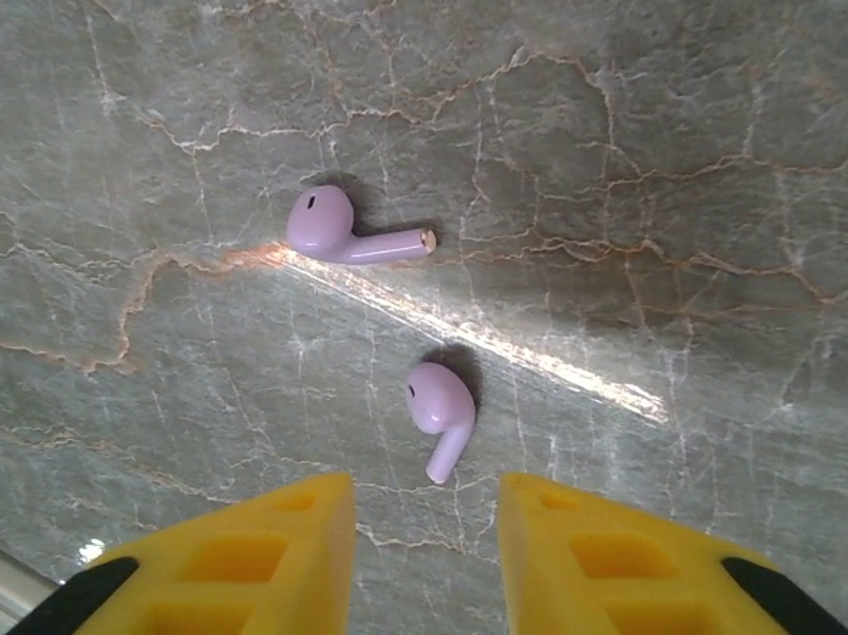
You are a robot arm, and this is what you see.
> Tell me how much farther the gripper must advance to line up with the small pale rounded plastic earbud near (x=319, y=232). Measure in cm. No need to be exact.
Around 5 cm
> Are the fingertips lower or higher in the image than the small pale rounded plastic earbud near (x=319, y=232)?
Lower
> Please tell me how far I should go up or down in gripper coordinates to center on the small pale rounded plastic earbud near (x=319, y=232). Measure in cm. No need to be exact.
Up 3 cm
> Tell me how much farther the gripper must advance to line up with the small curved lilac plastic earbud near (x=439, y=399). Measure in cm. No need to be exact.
Around 3 cm
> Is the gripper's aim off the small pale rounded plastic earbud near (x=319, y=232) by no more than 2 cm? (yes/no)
No
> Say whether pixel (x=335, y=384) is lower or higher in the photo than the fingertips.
Higher
